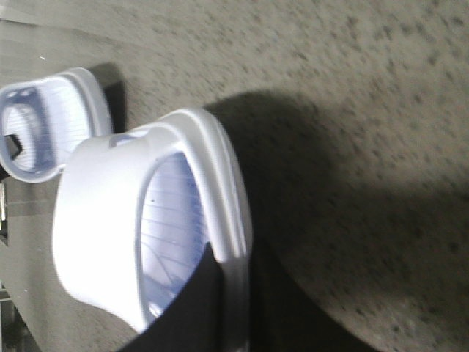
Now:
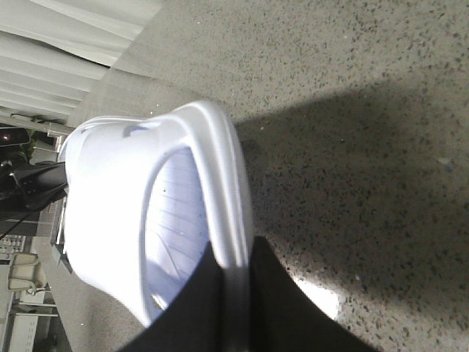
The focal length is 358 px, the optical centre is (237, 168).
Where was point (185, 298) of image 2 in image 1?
on the gripper
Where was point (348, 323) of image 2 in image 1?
hidden
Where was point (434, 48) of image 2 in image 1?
out of view
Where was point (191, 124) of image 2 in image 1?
moved
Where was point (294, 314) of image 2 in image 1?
on the gripper
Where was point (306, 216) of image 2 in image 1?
hidden
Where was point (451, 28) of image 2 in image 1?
out of view
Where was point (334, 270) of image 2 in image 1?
hidden
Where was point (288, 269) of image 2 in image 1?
hidden
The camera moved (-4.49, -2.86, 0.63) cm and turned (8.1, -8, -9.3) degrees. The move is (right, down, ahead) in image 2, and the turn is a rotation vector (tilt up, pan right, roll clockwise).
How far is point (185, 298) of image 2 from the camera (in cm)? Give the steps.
Same point in image 1: it moves with the camera, so can't triangulate
Depth by eye ≈ 8.0 cm
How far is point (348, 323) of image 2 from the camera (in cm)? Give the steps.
Same point in image 1: hidden, so can't triangulate
Depth by eye ≈ 18.4 cm
